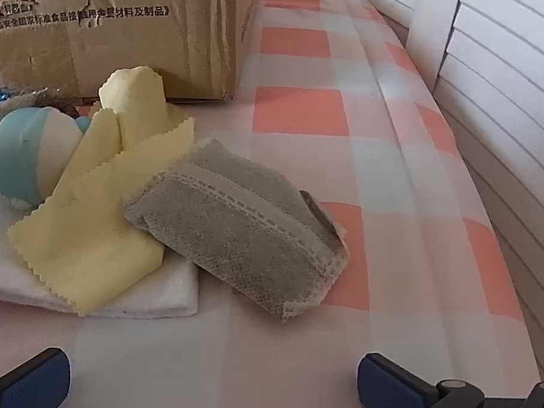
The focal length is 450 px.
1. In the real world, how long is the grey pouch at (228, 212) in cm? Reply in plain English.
About 8.3 cm.
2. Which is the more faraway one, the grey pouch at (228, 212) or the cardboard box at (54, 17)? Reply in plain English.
The cardboard box, I'd say.
